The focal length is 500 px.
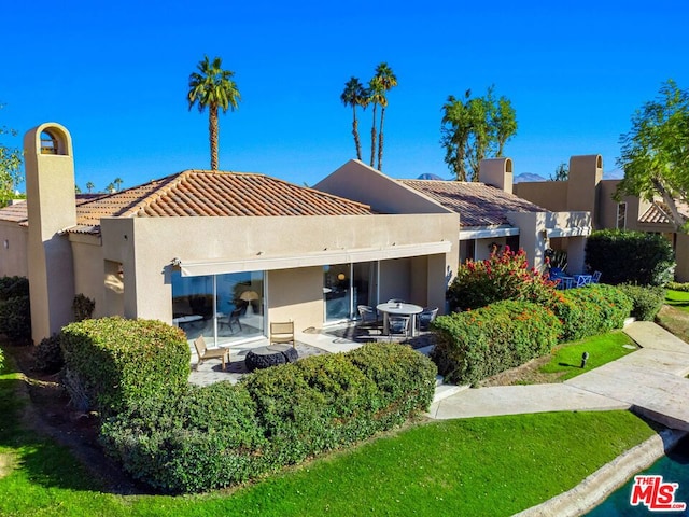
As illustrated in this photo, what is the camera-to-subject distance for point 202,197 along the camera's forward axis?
2255cm

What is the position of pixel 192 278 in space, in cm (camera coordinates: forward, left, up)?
(1875, 569, -74)

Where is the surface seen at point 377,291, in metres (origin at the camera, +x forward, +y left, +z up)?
(26.42, -1.73, -1.73)

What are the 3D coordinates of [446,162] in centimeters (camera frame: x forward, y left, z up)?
(7469, -1514, 1433)

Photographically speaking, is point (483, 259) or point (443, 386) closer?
point (443, 386)

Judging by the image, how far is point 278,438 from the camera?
40.1 feet

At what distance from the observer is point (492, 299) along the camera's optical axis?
80.0ft

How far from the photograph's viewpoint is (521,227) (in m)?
32.9

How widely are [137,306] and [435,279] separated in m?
15.7

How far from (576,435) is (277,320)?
1238 centimetres

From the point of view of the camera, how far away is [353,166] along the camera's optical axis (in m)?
31.7

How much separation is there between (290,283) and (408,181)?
17703 millimetres

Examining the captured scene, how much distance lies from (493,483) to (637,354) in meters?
14.3

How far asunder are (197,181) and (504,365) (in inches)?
648

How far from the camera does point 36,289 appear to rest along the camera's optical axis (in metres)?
21.1

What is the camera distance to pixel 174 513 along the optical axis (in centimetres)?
1060

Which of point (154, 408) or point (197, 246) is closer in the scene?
point (154, 408)

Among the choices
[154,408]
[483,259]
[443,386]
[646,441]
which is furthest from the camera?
[483,259]

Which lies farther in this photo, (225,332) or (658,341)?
(658,341)

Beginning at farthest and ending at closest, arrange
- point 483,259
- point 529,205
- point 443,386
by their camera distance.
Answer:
point 529,205 → point 483,259 → point 443,386

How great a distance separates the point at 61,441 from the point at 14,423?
2.14 meters

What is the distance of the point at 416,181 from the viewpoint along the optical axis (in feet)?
126

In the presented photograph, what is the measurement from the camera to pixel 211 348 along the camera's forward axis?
19594 mm
